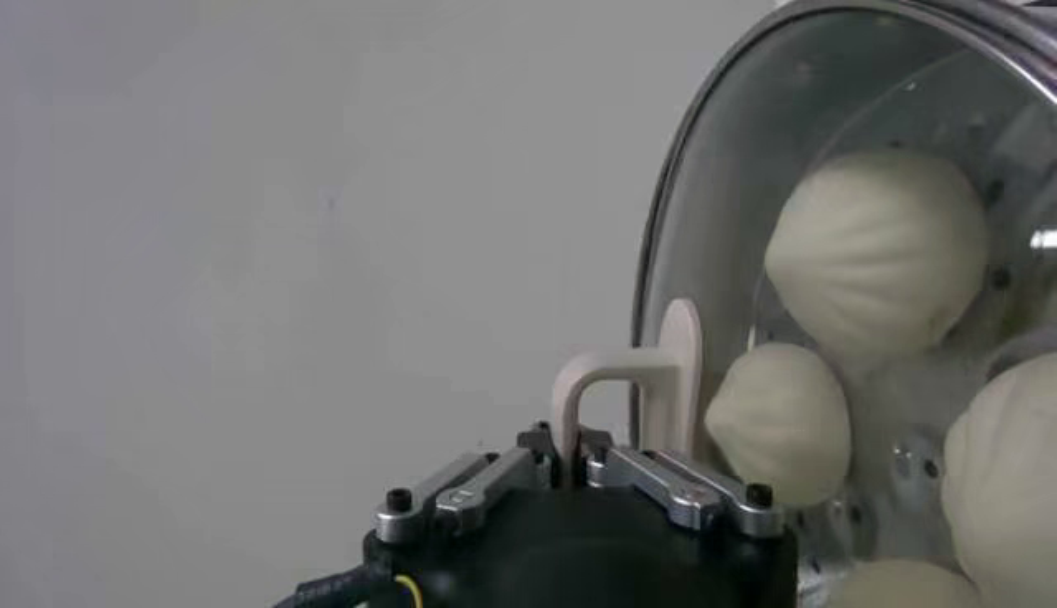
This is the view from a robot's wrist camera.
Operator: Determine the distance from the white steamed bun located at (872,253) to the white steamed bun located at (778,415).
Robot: Around 9.1 cm.
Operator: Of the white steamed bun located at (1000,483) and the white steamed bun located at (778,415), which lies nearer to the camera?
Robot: The white steamed bun located at (1000,483).
